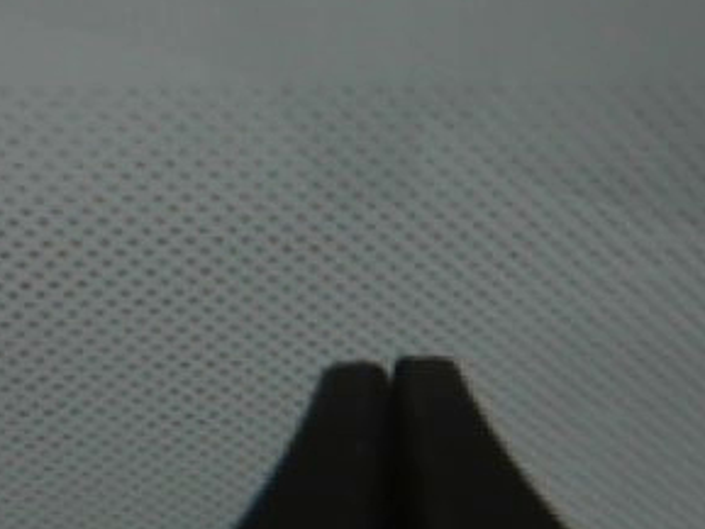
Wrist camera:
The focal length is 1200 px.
how much further is point [625, 342] than point [25, 88] from the cam
A. 2.0 centimeters B. 4.3 centimeters
=> B
So how far is point [696, 106] from point [25, 88]?
A. 35.4 centimeters B. 22.2 centimeters C. 8.8 centimeters D. 14.0 centimeters
=> D
I'd like the distance from the camera to point [120, 496].
A. 101.3 centimeters B. 65.1 centimeters C. 26.9 centimeters D. 41.8 centimeters
=> C
If I'm looking through this camera, how far away is point [396, 213]?
A. 25.6 centimeters B. 52.5 centimeters C. 107.5 centimeters
=> A
